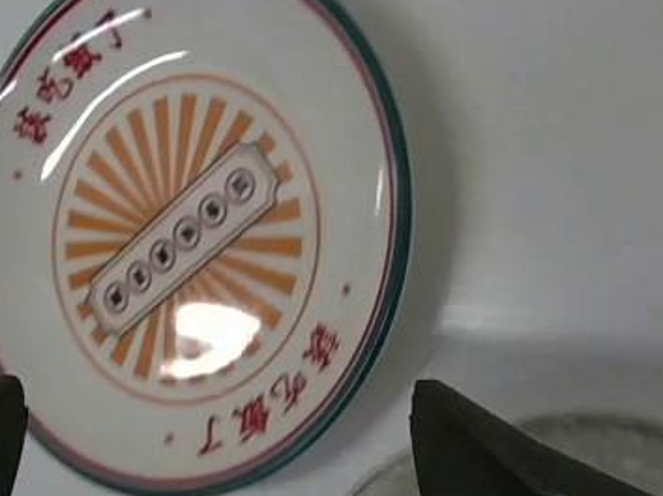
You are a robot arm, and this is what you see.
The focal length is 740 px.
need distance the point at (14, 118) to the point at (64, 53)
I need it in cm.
3.7 cm.

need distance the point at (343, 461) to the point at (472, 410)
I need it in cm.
13.3 cm.

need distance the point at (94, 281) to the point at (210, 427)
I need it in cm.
8.2 cm.

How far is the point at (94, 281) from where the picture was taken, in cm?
29.5 cm.

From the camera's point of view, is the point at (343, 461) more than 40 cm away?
No.

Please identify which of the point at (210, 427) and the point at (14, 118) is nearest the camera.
The point at (210, 427).

